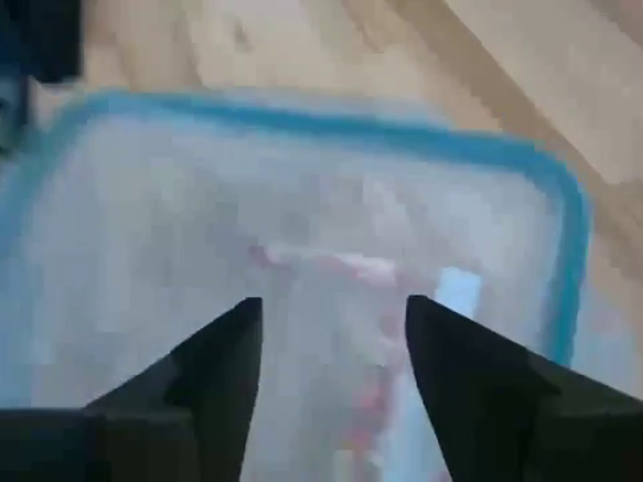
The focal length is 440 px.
Input: what depth is the surface at (306, 356) at
Output: approx. 8.0 inches
Input: What's the range from the camera to the surface at (444, 417)?
Output: approx. 3.4 inches
Input: What depth does the camera see the surface at (635, 218) at?
Output: approx. 8.0 inches
Input: From where this photo was taken, how far away is the surface at (604, 55)?
Output: approx. 9.7 inches
Input: Distance from the surface at (448, 417) to the surface at (635, 218)?
Output: approx. 6.8 inches
Input: how far is it the surface at (604, 55) to the surface at (176, 374)
Output: approx. 11.1 inches
Input: What's the range from the camera to the surface at (176, 374)?
Output: approx. 2.5 inches
Input: distance from camera to the surface at (448, 417)?
Output: approx. 3.3 inches
